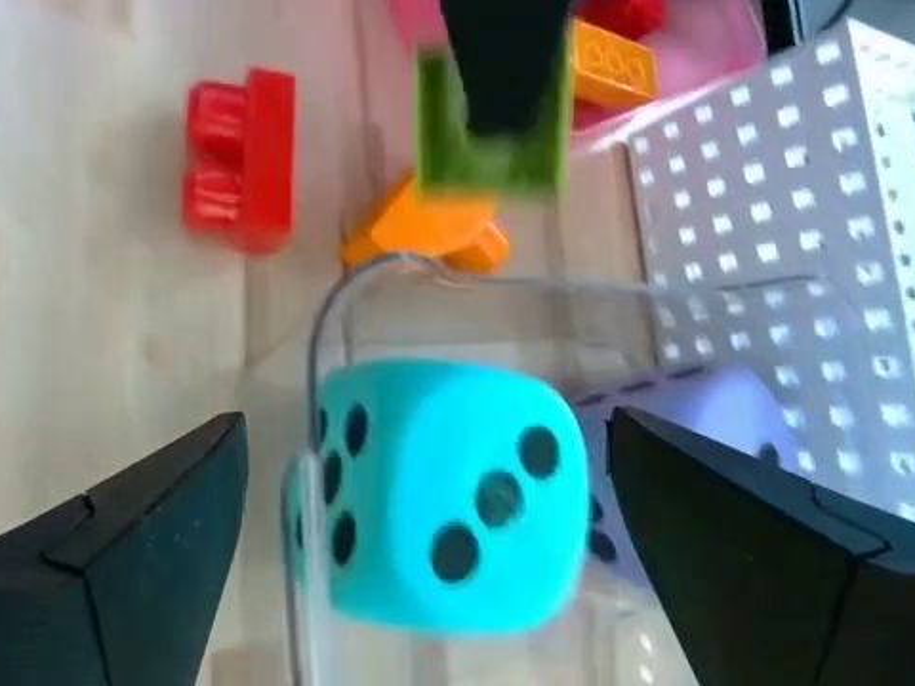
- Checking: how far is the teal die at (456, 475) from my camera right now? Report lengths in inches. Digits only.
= 7.3
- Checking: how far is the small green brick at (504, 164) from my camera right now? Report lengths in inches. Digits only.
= 5.4
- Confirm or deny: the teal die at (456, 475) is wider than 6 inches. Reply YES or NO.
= NO.
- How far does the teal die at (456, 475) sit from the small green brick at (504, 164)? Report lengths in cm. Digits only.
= 9.3
